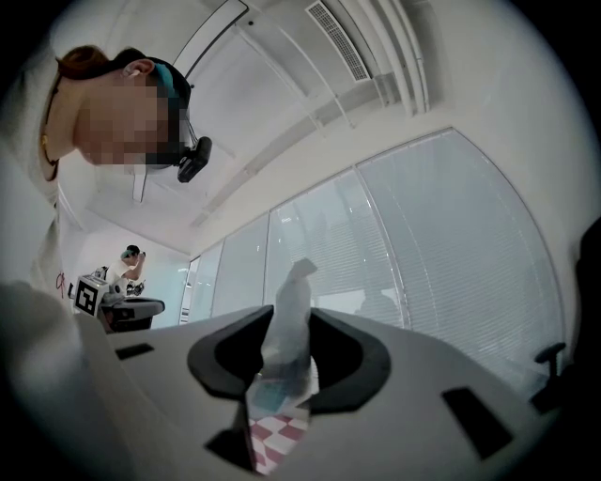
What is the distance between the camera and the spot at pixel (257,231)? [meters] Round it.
1.8 metres
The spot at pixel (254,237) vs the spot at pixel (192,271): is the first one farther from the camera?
no
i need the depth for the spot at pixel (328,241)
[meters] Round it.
1.1 metres
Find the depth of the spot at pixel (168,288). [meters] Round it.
2.7 metres
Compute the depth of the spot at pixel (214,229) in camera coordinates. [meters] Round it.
2.8 metres
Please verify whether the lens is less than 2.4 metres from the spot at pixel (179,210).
no
